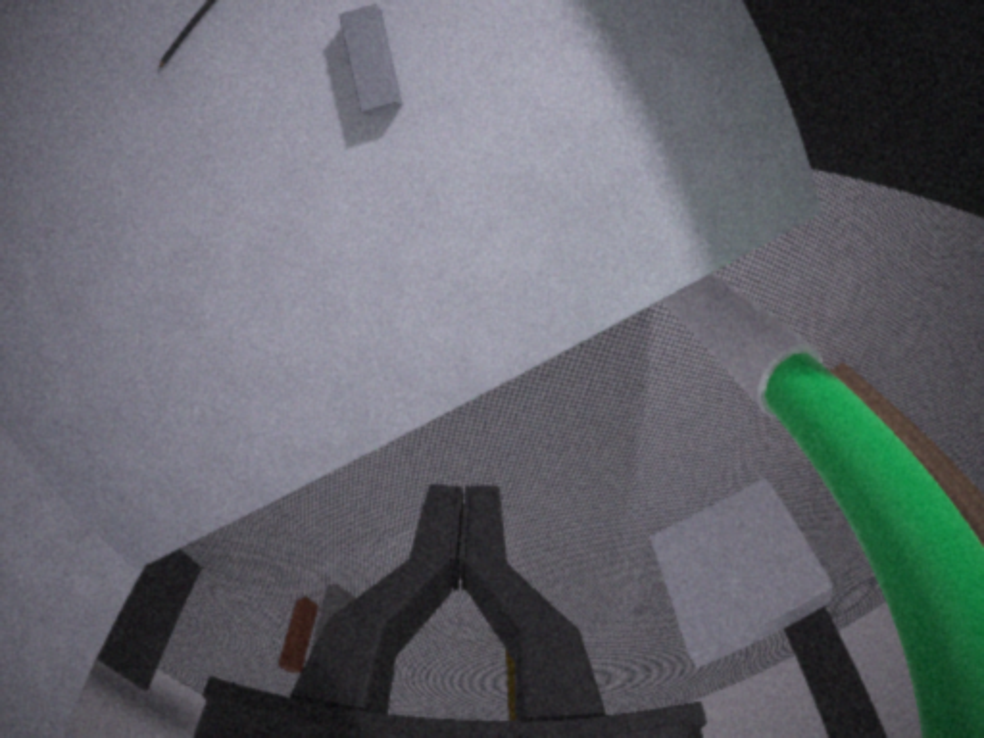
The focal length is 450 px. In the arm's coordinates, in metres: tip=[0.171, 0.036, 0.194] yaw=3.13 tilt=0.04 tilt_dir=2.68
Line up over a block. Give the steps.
Block: pixel (369, 58)
Going straight down, the gripper lands at: (475, 265)
Gap right in the image ≈ -0.074 m
Gap up in the image ≈ 0.170 m
Image right, in the arm's axes = (cos(yaw), sin(yaw)) = (cos(3.13), sin(3.13)) = (-1.000, 0.012)
Image up, in the arm's axes = (-sin(yaw), cos(yaw)) = (-0.012, -1.000)
Move = gap right · image right + gap up · image up = -0.074 · (-1.000, 0.012) + 0.170 · (-0.012, -1.000) = (0.072, -0.171) m
New position = tip + move = (0.171, 0.036) + (0.072, -0.171) = (0.243, -0.135) m
Distance to move = √(0.072² + (-0.171)²) = 0.186 m
Lined up before the move (within 0.02 m)? 0.186 ≥ 0.02, so no
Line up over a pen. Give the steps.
Pen: pixel (185, 31)
Going straight down, the gripper lands at: (475, 265)
Gap right in the image ≈ -0.245 m
Gap up in the image ≈ 0.235 m
Image right, in the arm's axes = (cos(yaw), sin(yaw)) = (cos(3.13), sin(3.13)) = (-1.000, 0.012)
Image up, in the arm's axes = (-sin(yaw), cos(yaw)) = (-0.012, -1.000)
Move = gap right · image right + gap up · image up = -0.245 · (-1.000, 0.012) + 0.235 · (-0.012, -1.000) = (0.242, -0.238) m
New position = tip + move = (0.171, 0.036) + (0.242, -0.238) = (0.413, -0.202) m
Distance to move = √(0.242² + (-0.238)²) = 0.339 m
Lined up before the move (within 0.02 m)? 0.339 ≥ 0.02, so no
